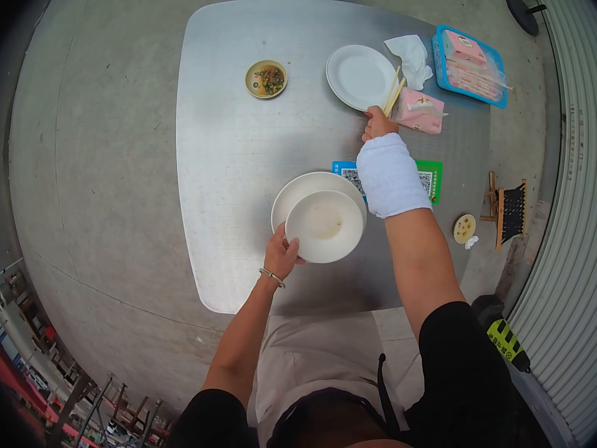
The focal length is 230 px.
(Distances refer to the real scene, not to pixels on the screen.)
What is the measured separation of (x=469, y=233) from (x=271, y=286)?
24.64 inches

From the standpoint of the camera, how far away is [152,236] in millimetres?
1177

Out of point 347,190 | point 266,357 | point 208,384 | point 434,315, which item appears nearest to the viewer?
point 434,315

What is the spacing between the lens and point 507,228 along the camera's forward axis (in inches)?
32.98

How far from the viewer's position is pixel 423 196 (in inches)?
12.75

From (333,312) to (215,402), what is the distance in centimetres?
51.6

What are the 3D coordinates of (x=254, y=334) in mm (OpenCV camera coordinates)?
(-84, 204, 389)

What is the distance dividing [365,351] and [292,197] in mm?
473

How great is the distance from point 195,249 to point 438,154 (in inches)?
27.60

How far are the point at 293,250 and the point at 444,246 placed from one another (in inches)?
11.80

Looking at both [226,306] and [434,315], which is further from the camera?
[226,306]

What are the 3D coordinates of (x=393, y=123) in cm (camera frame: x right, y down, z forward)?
(18.8, -20.1, 40.5)

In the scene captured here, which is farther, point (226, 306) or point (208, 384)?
point (226, 306)

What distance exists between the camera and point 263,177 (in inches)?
20.46

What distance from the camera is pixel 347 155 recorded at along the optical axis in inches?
20.48

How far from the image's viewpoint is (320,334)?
25.26 inches

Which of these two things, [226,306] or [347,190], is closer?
[347,190]

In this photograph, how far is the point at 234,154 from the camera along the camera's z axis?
49.9 cm

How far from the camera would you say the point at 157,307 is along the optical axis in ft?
4.32

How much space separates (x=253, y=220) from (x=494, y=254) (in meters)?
1.65

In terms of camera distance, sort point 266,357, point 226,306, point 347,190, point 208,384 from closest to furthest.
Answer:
point 208,384
point 347,190
point 266,357
point 226,306

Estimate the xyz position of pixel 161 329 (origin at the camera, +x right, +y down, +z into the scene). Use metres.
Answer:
(-1.048, 0.798, 1.398)

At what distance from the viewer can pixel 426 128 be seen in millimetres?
448
